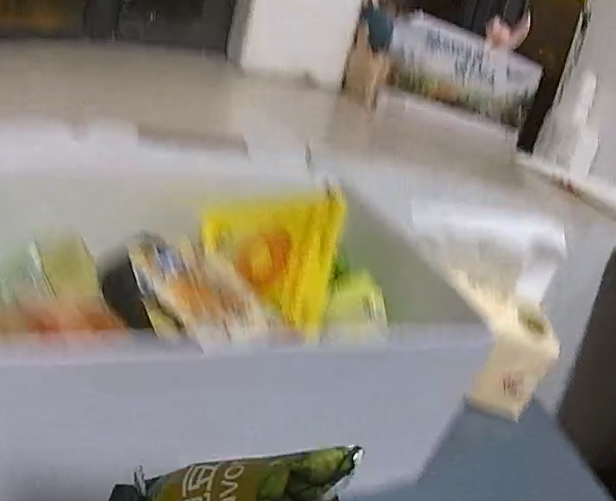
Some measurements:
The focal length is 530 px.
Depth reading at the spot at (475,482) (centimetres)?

roughly 33.0 cm

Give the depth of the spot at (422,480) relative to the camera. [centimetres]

roughly 31.8 cm

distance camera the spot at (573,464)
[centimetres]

roughly 37.8 cm

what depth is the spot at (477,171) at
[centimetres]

roughly 58.8 cm

